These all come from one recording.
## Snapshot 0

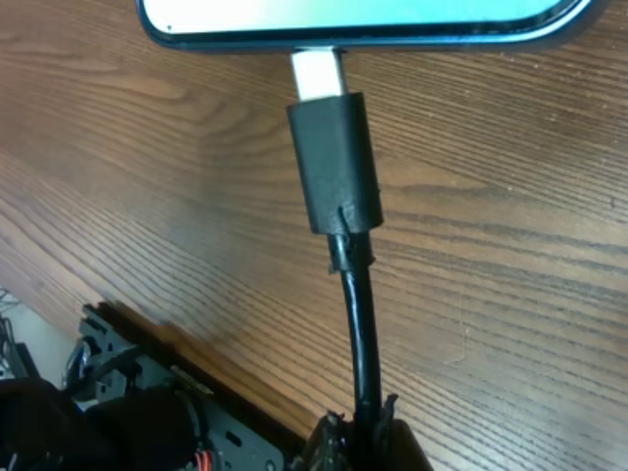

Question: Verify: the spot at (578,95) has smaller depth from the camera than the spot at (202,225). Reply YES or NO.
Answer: YES

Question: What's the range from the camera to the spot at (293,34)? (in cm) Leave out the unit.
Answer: 7.8

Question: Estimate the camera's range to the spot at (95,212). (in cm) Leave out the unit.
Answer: 51.1

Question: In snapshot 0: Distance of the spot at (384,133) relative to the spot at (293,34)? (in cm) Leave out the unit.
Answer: 25.0

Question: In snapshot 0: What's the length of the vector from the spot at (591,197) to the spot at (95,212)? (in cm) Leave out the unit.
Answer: 42.8

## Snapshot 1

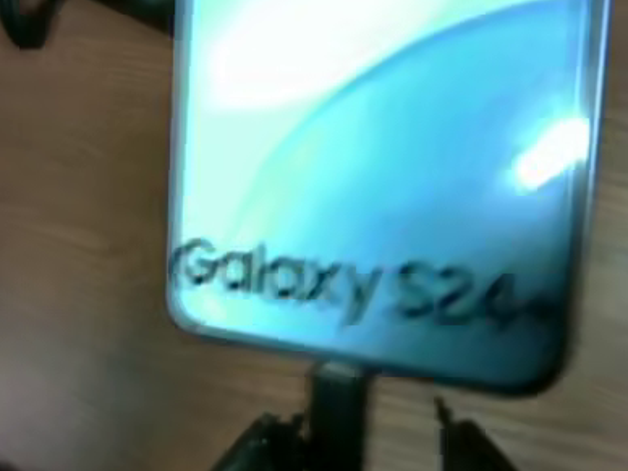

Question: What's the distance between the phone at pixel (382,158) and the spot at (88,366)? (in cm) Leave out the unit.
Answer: 40.5

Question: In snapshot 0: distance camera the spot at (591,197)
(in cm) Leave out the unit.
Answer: 24.9

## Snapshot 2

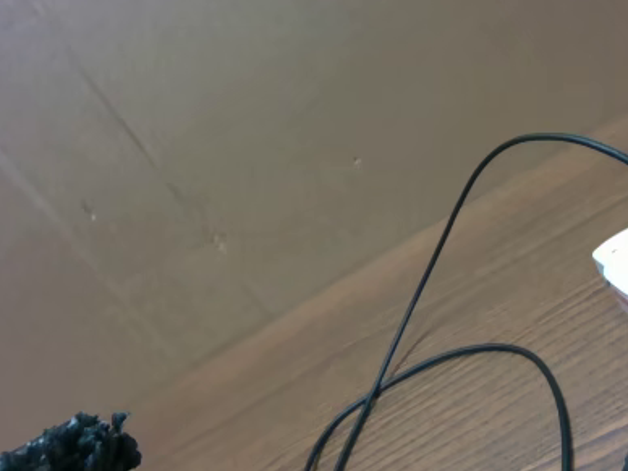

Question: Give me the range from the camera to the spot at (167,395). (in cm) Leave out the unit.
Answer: 67.2

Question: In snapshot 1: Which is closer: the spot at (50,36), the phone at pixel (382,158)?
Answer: phone at pixel (382,158)

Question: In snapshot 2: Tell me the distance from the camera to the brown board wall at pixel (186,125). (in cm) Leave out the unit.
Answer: 60.1

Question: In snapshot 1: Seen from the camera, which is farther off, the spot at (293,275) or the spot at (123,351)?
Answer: spot at (123,351)

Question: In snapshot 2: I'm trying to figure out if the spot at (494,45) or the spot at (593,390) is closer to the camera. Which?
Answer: spot at (593,390)

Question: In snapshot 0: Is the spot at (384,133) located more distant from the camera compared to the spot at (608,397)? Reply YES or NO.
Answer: YES

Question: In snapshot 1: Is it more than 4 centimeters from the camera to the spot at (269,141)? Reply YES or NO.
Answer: YES

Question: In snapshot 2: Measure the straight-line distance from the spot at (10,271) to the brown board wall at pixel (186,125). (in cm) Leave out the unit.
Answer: 28.3

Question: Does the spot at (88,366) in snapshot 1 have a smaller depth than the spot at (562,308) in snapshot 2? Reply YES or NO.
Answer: NO

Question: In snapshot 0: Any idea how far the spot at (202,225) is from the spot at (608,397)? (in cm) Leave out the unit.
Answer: 30.4

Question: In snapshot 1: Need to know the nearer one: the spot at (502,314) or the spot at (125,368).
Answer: spot at (502,314)

